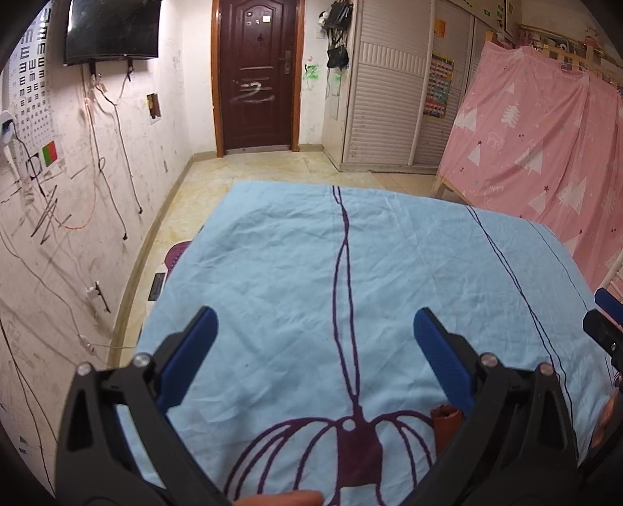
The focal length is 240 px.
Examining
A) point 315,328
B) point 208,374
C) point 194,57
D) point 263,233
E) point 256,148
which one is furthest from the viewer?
point 256,148

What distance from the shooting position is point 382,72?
5.169 ft

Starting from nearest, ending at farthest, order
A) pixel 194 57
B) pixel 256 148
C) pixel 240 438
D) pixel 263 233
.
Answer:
pixel 240 438, pixel 263 233, pixel 194 57, pixel 256 148

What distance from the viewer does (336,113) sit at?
1.973 meters

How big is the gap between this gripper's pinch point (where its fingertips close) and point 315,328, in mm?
34

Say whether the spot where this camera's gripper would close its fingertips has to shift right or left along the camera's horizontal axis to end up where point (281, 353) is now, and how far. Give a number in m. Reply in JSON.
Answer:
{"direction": "left", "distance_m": 0.021}

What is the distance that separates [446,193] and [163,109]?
250.8cm

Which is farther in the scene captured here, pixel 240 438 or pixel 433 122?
pixel 433 122

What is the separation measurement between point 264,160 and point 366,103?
114.3 centimetres

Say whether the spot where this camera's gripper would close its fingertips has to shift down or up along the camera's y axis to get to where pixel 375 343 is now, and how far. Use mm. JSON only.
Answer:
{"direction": "down", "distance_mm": 31}

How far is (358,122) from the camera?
1871mm

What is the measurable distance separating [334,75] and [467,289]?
225.4 cm

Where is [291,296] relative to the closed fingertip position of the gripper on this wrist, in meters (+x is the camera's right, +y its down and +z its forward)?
(-0.018, 0.003, 0.047)

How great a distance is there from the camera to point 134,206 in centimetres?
105.5

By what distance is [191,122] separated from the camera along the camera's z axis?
79.28 inches

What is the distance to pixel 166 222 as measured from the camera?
4.760 feet

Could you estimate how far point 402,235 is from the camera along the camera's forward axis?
24.6cm

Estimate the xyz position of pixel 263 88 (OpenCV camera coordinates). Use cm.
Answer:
(-52.8, -160.5, 202.2)

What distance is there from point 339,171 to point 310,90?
0.942 metres

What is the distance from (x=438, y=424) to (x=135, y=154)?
1.603 m

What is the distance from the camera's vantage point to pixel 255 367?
13.1 cm

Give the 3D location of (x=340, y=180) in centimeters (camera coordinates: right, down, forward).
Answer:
(21.8, -57.0, 202.8)

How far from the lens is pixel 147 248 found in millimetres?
1196

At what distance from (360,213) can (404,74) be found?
211.3 centimetres

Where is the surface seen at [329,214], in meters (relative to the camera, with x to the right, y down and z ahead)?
(0.016, -0.034, 0.263)

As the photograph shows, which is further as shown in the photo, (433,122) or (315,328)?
(433,122)

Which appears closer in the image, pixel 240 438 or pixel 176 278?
pixel 240 438
